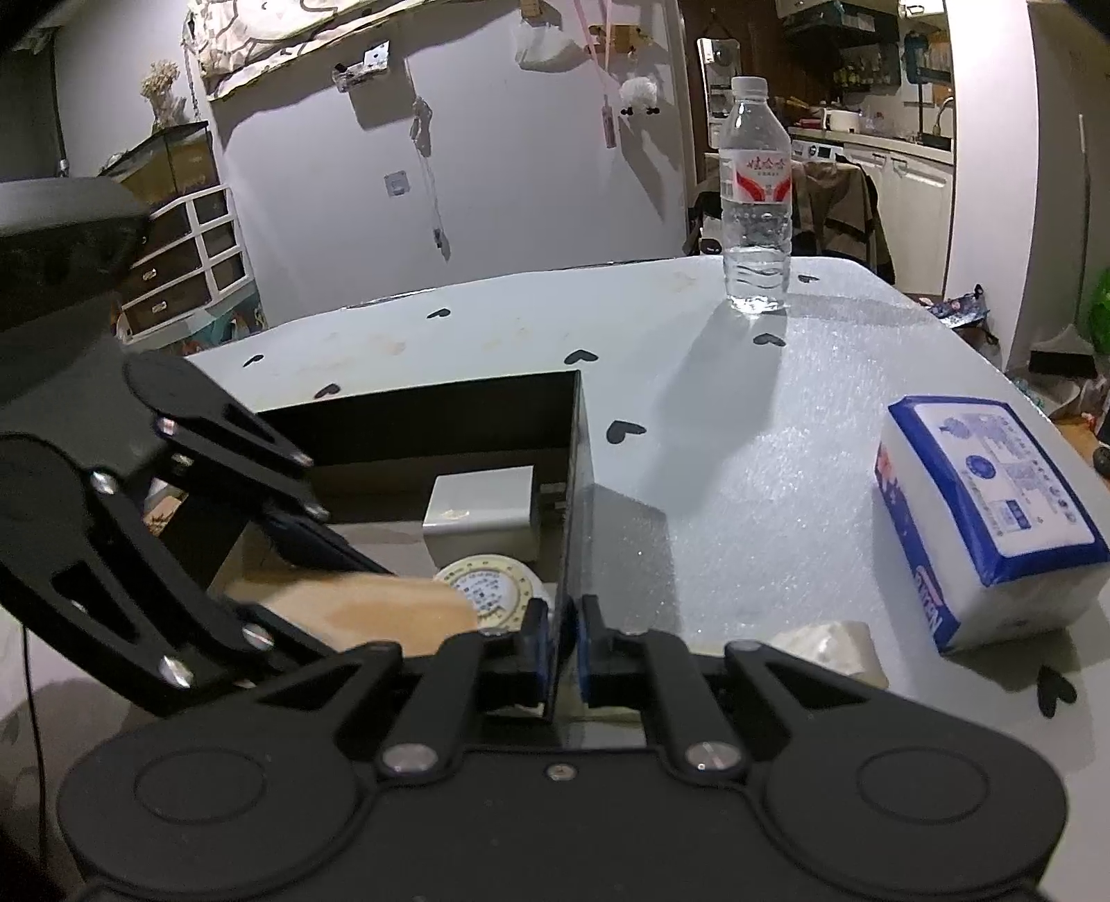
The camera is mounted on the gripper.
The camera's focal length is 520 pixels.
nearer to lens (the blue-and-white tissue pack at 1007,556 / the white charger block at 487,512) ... The blue-and-white tissue pack
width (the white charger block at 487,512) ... 54 millimeters
